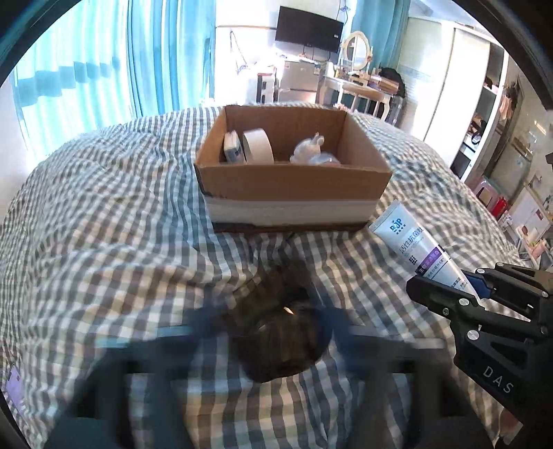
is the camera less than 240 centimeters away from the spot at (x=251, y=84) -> Yes
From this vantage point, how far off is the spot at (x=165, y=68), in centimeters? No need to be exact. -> Around 143 centimeters
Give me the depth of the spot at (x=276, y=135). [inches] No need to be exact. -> Around 14 inches
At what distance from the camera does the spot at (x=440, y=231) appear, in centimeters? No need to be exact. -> Around 21 centimeters
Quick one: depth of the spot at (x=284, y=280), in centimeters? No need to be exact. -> Around 24 centimeters
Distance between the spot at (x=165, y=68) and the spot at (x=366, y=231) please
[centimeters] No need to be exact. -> Around 234 centimeters
